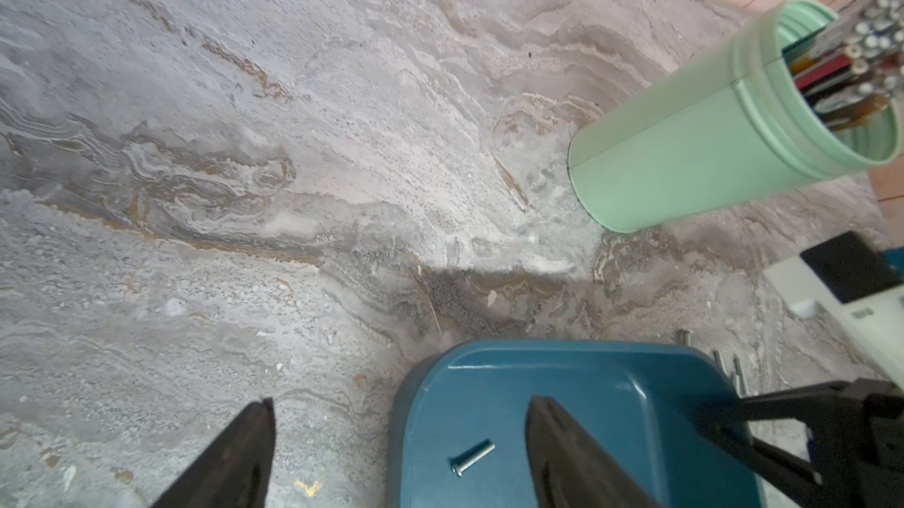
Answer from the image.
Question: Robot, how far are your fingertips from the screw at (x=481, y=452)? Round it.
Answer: ~0.18 m

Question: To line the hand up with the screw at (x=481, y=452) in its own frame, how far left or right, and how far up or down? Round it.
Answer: right 0.05 m, down 0.16 m

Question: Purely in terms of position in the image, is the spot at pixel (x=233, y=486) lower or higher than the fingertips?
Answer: lower

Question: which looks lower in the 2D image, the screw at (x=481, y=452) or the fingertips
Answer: the screw at (x=481, y=452)

